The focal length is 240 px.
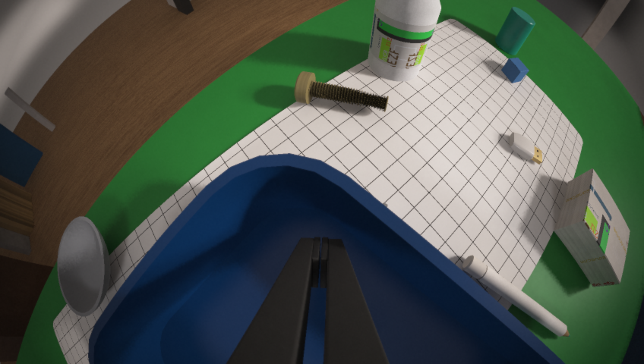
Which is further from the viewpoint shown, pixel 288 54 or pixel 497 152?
pixel 288 54

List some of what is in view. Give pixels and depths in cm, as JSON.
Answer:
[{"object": "box", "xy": [583, 227], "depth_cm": 9.9}, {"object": "pen", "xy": [513, 295], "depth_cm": 10.8}, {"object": "bowl", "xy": [83, 266], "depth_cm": 12.6}, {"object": "bolt", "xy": [334, 92], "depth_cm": 15.6}, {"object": "USB stick", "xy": [525, 148], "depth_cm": 14.3}, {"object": "bottle", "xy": [401, 36], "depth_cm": 13.6}]

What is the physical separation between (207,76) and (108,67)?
140.9cm

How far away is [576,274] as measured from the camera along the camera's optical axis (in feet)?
0.375

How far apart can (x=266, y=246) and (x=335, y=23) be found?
217mm

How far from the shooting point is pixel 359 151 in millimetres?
156

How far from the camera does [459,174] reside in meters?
0.148

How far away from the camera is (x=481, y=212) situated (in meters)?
0.138

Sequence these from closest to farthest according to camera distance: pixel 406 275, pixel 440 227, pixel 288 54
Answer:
pixel 406 275
pixel 440 227
pixel 288 54

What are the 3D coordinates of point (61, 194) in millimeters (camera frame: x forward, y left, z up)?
(1060, 1909, -92)

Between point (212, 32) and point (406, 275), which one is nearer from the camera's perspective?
point (406, 275)

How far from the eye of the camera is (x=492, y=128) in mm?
160

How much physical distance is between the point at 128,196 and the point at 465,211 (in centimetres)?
24.8

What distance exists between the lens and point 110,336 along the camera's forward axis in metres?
0.069

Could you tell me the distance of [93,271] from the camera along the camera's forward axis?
4.94 inches

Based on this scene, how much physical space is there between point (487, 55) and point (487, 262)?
209 mm

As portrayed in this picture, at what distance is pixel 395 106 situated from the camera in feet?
0.552

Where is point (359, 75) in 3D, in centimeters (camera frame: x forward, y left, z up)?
(18.0, -3.0, 8.5)
